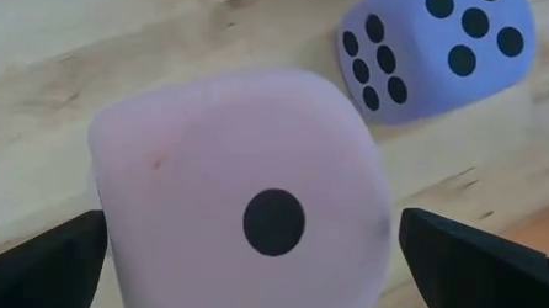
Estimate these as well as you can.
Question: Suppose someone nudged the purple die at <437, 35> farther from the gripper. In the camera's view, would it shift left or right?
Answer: right

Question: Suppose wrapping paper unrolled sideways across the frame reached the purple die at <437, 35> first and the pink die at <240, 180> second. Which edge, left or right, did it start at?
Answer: right

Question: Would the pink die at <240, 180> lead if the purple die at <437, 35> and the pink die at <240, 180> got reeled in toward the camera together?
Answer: yes

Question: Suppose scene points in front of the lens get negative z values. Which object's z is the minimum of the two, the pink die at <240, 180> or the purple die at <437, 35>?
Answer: the purple die

